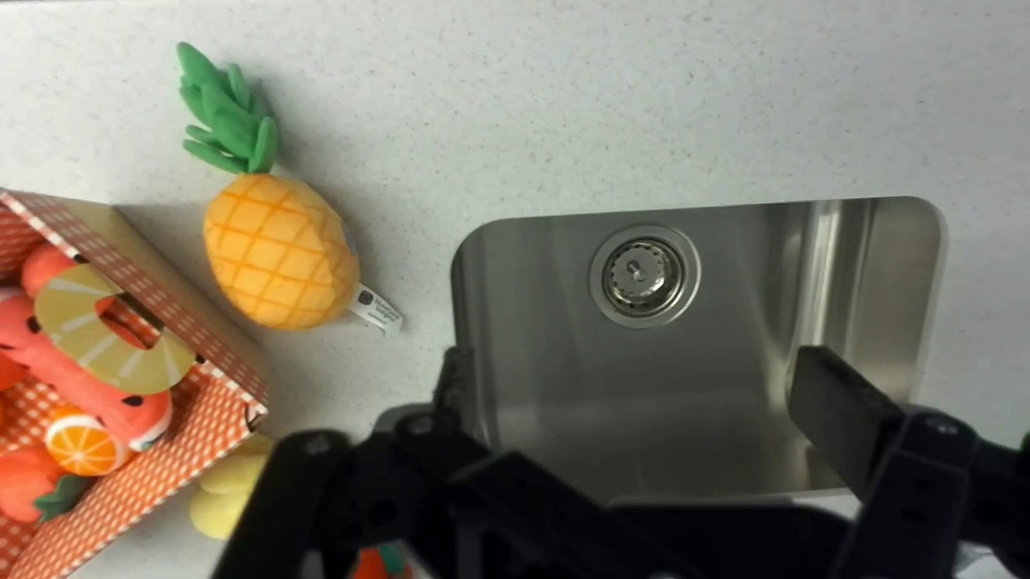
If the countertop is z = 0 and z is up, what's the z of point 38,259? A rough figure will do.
55 mm
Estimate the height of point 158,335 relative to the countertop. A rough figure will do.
96 mm
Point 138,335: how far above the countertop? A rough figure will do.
99 mm
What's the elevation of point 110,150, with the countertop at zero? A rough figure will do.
0 mm
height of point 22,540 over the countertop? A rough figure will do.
47 mm
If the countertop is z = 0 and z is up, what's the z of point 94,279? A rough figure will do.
101 mm
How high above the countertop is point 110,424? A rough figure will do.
63 mm
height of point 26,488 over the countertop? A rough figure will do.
55 mm
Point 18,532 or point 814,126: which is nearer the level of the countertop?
Point 814,126
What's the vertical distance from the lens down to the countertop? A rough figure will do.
408 mm
